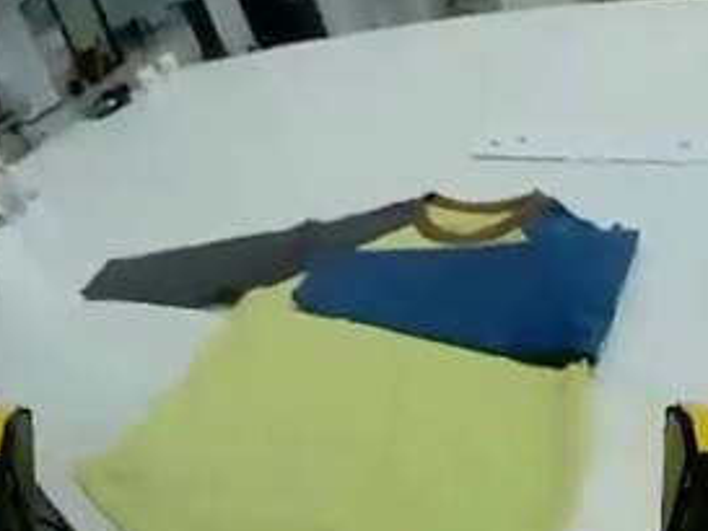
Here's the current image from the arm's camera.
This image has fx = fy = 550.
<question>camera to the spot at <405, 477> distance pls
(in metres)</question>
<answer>0.342m.</answer>
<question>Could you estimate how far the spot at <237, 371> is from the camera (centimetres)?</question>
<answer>47.9cm.</answer>
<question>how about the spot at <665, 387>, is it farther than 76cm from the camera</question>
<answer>No.</answer>
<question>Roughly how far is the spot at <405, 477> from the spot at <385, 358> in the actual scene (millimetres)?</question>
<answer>114mm.</answer>
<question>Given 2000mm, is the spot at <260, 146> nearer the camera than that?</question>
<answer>Yes.</answer>
